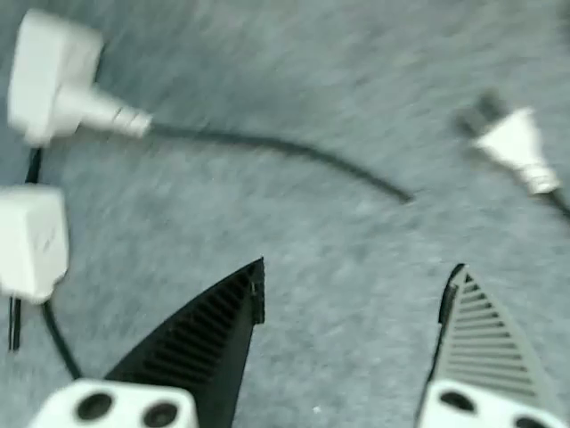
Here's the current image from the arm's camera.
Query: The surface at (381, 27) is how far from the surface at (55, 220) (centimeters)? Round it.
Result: Best guess: 18 cm.
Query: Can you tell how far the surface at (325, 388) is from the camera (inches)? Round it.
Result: Close to 8 in.
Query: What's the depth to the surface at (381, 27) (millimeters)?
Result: Roughly 178 mm from the viewpoint.
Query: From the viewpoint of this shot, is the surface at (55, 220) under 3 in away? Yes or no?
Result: no
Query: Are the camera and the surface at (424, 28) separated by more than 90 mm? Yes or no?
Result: yes
